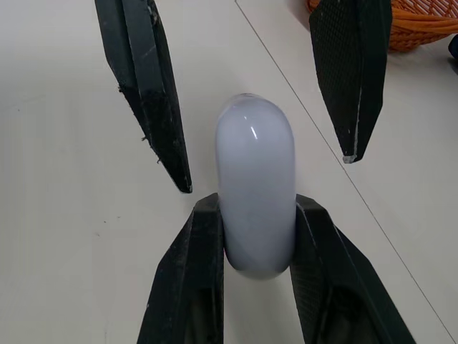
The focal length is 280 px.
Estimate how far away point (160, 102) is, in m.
0.070
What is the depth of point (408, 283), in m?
0.221
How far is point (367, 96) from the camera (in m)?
0.076
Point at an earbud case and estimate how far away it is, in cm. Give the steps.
Position in the image: (255, 186)
Edges: (254, 95), (257, 276)
Size in pixels = √((257 - 254)² + (276 - 95)²) = 181 px
Actual size ≈ 4.9 cm
Distance from the camera = focal length × actual size / size in pixels = 280 × 4.9 / 181 = 7.6 cm
